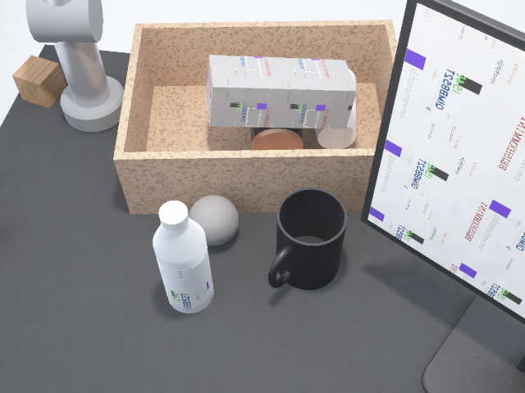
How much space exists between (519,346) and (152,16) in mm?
1923

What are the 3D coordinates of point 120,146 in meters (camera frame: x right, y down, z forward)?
(-0.178, -0.063, 0.791)

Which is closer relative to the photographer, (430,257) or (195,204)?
(430,257)

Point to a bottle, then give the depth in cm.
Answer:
(183, 259), 68.3 cm

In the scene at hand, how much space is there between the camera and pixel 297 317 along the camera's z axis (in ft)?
2.57

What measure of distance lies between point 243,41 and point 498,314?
52.4cm

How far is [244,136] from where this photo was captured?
955 mm

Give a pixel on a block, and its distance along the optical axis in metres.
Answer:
[39,81], 0.959 metres

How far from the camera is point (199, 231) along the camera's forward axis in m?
0.69

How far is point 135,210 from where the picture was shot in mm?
868

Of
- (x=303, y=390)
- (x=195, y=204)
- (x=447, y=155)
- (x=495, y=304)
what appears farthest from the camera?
(x=195, y=204)

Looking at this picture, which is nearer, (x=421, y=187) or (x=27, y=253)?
(x=421, y=187)

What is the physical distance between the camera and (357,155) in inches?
30.69

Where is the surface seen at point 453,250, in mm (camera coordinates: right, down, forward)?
(196, 55, 648)

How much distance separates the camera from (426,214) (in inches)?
25.14

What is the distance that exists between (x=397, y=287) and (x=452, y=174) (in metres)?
0.27

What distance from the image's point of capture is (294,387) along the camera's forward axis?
2.396 feet

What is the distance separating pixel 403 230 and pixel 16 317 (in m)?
0.48

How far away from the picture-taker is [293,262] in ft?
2.49
